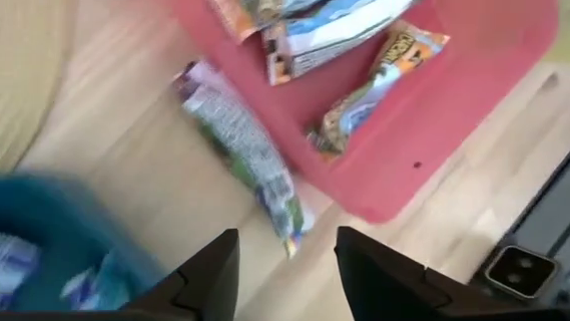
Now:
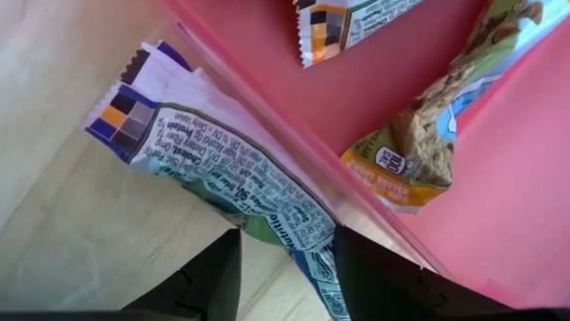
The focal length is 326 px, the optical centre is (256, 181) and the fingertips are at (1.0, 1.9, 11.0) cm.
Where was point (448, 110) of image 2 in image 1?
[346, 118]
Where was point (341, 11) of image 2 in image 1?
[288, 57]
